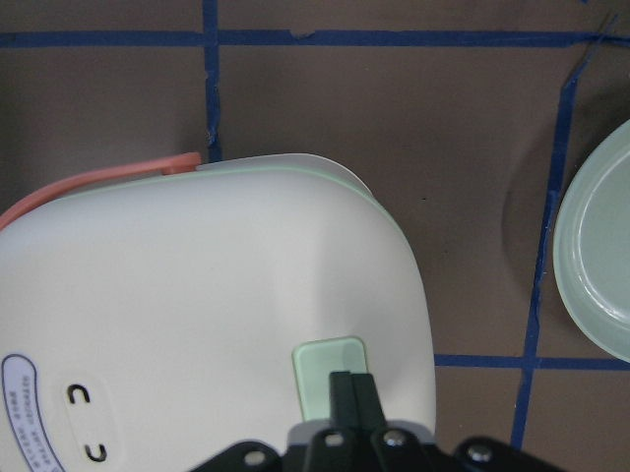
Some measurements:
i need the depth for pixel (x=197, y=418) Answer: Seen from the camera, pixel (x=197, y=418) lies at a depth of 17.0cm.
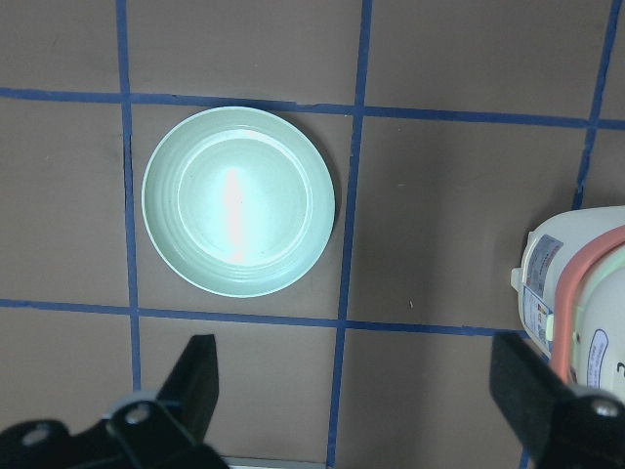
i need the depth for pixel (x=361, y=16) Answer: Seen from the camera, pixel (x=361, y=16) lies at a depth of 45.8cm.
